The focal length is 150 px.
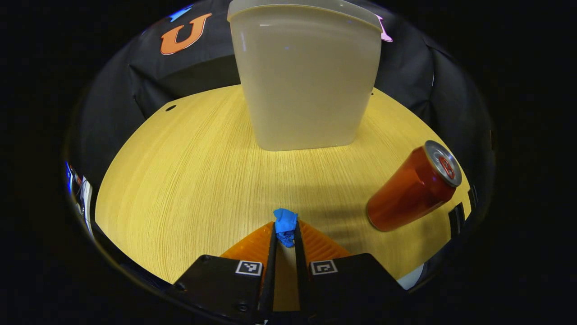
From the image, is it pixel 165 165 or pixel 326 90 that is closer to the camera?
pixel 326 90

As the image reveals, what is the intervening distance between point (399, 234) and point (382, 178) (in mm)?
98

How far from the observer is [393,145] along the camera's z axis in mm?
231

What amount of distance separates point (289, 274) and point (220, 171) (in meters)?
0.178

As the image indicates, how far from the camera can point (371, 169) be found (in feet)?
0.623

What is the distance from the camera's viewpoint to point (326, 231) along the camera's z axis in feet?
0.458

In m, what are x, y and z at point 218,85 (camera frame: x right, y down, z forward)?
(-0.317, -0.416, 0.499)

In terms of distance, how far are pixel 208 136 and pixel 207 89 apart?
1.550 feet

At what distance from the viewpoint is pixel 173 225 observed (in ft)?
0.439

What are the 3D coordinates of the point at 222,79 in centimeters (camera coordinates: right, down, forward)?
(-29.2, -43.4, 48.0)

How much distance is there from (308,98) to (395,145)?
0.703ft

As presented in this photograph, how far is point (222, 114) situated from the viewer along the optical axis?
0.320 meters

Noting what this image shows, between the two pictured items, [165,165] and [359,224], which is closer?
[359,224]

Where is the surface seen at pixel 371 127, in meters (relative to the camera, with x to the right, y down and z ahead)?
(0.181, -0.095, 0.266)

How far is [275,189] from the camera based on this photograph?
6.98 inches

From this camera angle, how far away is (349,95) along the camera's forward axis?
146 millimetres

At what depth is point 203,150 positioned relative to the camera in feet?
0.749

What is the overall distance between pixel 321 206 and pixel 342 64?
18.4 cm

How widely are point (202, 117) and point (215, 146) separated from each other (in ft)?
0.570

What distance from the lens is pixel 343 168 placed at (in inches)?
7.73

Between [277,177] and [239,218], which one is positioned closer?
[239,218]
